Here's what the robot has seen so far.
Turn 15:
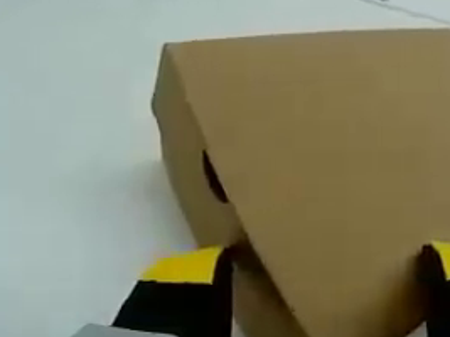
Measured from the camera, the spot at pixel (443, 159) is 137 mm away.
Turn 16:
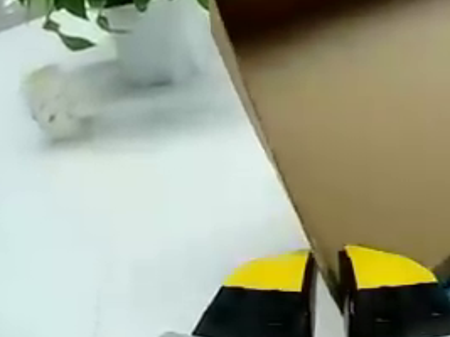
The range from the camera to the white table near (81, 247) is 318 mm.
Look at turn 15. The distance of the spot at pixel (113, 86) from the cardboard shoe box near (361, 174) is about 209 mm.
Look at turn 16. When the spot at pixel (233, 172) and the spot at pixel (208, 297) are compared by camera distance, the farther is the spot at pixel (233, 172).
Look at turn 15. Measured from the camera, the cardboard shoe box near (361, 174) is 128 mm away.
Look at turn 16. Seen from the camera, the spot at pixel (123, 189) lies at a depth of 358 mm.
